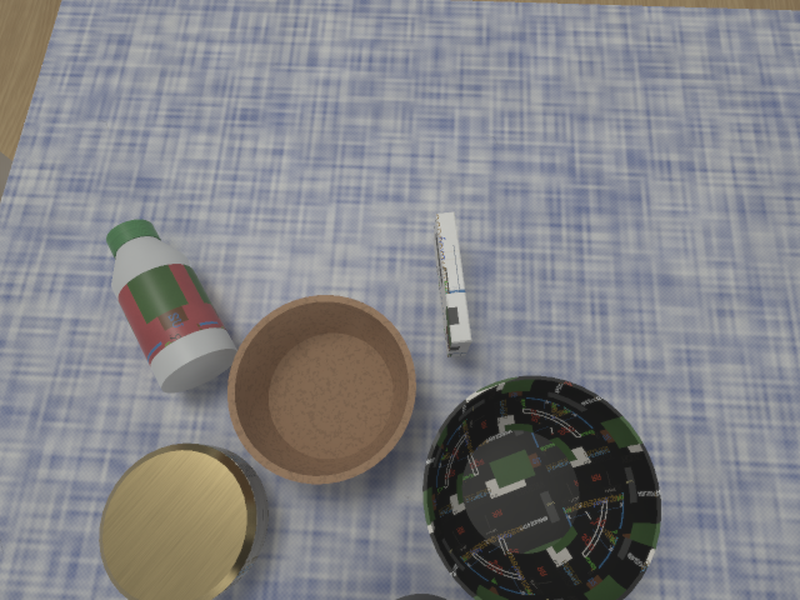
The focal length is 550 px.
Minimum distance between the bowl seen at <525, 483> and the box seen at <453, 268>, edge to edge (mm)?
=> Roughly 30 millimetres
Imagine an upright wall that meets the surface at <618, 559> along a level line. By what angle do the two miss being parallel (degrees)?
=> Roughly 18 degrees
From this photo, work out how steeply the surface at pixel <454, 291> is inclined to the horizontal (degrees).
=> Roughly 0 degrees
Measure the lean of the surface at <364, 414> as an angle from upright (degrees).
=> Roughly 90 degrees
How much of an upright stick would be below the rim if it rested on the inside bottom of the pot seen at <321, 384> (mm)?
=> Roughly 37 millimetres
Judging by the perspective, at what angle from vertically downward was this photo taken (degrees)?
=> Roughly 17 degrees
